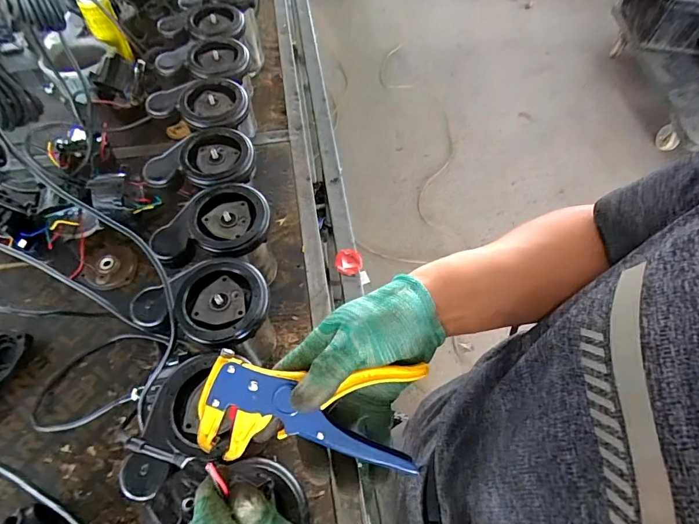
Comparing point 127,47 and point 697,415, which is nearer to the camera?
point 697,415

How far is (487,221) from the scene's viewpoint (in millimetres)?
1769

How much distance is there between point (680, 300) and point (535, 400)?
11.0 cm

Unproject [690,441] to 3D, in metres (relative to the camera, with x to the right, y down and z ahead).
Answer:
(0.150, 0.079, 0.177)

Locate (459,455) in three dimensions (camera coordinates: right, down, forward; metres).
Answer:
(0.098, 0.173, 0.359)

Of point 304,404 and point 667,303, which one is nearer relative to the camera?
point 667,303

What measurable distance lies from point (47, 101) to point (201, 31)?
0.411 m

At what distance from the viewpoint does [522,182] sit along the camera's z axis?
1850mm

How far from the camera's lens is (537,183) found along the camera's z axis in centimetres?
184.2

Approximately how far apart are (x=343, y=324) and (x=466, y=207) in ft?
5.258

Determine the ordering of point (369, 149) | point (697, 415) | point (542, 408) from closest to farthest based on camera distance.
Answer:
1. point (697, 415)
2. point (542, 408)
3. point (369, 149)

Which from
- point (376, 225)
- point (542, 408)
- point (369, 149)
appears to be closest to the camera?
point (542, 408)

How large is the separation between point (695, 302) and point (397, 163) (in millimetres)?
1685

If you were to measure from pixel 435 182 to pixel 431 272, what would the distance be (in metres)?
1.571

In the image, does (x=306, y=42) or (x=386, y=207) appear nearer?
(x=306, y=42)

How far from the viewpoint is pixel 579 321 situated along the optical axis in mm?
259

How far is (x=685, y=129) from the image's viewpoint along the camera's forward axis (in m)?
1.855

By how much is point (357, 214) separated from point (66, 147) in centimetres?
105.3

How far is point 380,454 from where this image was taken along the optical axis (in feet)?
0.988

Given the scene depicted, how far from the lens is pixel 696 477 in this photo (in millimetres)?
171

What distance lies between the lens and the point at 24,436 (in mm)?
594

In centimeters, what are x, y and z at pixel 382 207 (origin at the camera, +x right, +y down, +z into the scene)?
(14.2, -23.0, 171.1)

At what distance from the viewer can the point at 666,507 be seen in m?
0.180
